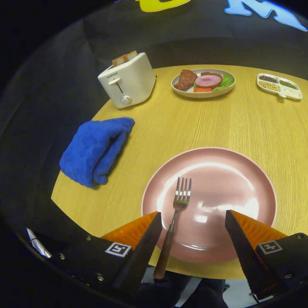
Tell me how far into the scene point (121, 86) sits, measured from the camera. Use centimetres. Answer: Approximately 34.5 centimeters.
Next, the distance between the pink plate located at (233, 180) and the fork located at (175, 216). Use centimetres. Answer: Approximately 11.7 centimeters.
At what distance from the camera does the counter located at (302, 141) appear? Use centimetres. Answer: Approximately 16.4 centimeters.
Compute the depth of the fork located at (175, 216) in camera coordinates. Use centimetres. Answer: Approximately 19.5 centimeters.
